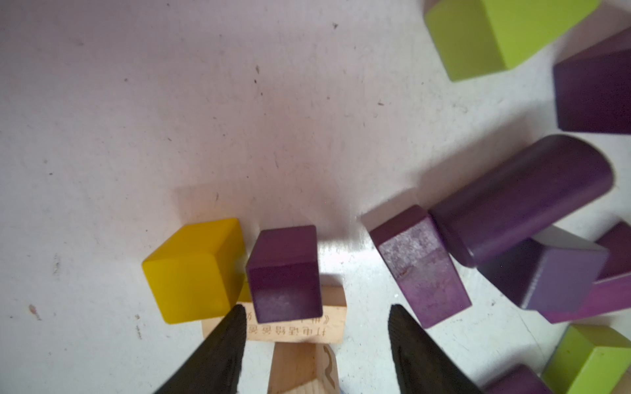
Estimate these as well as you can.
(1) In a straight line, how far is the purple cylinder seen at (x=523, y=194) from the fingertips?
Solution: 9.6 centimetres
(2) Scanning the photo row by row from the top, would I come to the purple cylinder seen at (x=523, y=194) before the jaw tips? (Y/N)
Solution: Y
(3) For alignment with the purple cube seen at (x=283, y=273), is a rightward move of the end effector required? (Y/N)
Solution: N
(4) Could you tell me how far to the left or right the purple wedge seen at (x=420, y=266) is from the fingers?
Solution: Right by 5.0 centimetres
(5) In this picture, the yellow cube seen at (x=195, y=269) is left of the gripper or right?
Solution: Left
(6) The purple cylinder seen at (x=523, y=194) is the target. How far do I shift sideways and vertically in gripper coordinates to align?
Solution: Right by 8.1 centimetres, up by 4.9 centimetres
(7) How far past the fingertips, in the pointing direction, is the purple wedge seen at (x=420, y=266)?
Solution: 1.8 centimetres
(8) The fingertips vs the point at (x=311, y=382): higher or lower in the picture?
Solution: Higher
